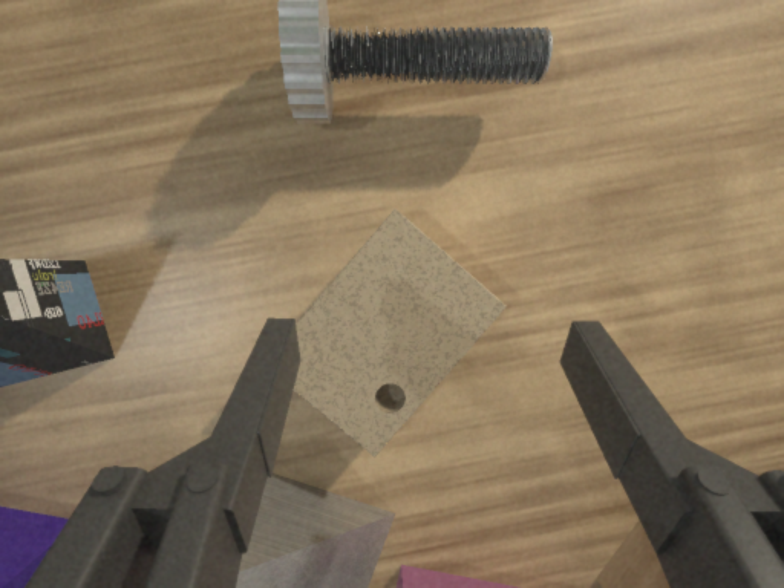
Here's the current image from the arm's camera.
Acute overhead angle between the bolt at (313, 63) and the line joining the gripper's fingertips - 1°
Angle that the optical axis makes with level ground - 86°
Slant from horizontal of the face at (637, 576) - 90°
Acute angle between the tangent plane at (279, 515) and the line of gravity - 0°
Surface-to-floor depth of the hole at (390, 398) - 1.1 centimeters
